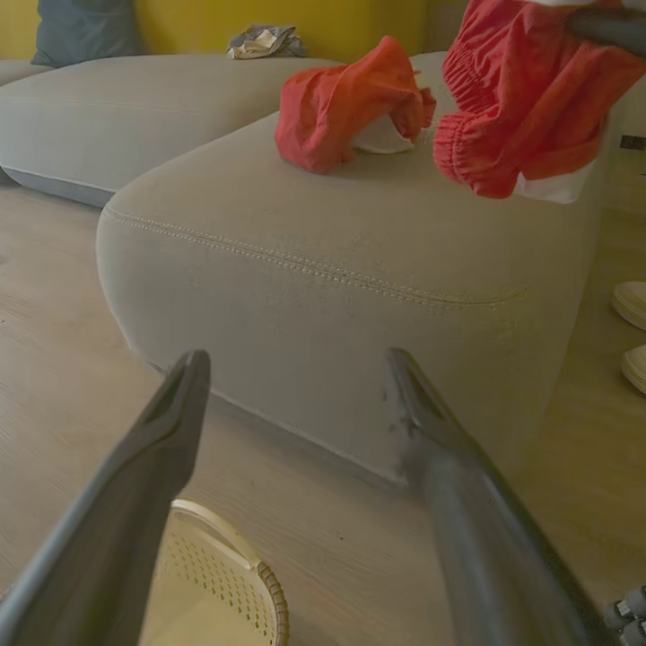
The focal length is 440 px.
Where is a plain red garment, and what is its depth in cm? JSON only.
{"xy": [333, 97], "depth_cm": 42.4}
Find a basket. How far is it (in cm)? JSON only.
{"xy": [217, 604], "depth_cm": 47.6}
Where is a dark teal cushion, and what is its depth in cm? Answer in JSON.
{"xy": [90, 30], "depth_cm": 144.4}
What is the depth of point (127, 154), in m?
1.068
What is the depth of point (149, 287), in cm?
53.7
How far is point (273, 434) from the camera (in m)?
0.671
